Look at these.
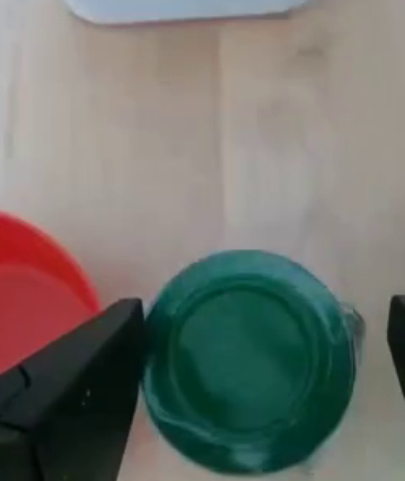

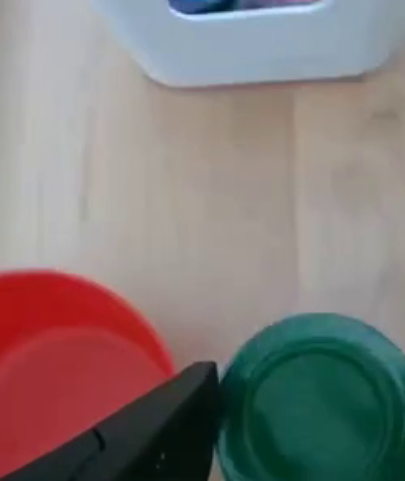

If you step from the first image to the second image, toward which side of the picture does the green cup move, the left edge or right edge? right edge
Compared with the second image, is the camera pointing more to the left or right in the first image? right
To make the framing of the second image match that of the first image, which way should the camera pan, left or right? right
